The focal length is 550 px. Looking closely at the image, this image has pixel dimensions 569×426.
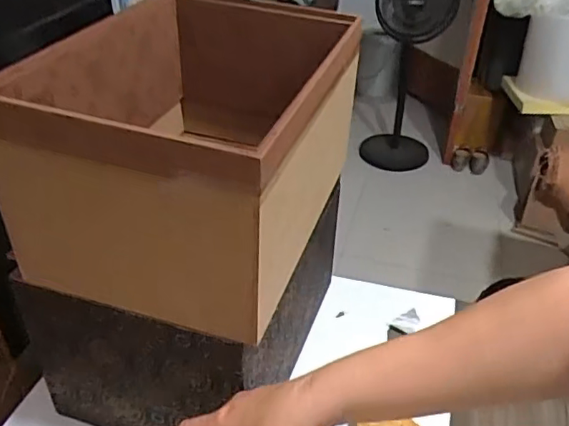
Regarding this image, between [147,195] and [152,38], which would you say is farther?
[152,38]

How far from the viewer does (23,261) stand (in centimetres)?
54.2

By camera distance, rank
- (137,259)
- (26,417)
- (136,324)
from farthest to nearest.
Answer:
1. (26,417)
2. (136,324)
3. (137,259)

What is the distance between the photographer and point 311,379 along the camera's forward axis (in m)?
0.40

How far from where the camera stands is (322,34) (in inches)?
26.64

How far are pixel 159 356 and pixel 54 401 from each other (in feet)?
0.76

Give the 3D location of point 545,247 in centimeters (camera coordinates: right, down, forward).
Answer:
(110.8, 14.9, 229.9)

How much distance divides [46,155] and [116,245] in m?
0.09

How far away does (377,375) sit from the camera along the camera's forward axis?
373mm

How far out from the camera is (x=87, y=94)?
0.57 m

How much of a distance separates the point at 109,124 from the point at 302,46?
376mm

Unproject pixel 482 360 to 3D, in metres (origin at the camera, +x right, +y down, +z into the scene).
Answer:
(0.129, 0.097, 0.354)

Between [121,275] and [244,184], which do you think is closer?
[244,184]

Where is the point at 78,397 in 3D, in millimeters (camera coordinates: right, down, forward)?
(-242, 218, 660)

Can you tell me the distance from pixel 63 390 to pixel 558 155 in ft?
3.13

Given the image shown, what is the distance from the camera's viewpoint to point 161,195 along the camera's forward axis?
0.43 m

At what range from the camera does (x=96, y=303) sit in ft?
1.77

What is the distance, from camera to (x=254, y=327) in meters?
0.49

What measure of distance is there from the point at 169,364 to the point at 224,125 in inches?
14.39

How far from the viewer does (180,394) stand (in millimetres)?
584

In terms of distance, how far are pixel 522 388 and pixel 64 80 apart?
467 mm

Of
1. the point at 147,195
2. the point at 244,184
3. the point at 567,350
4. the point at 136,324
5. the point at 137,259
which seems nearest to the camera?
the point at 567,350

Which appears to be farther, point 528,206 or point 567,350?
point 528,206
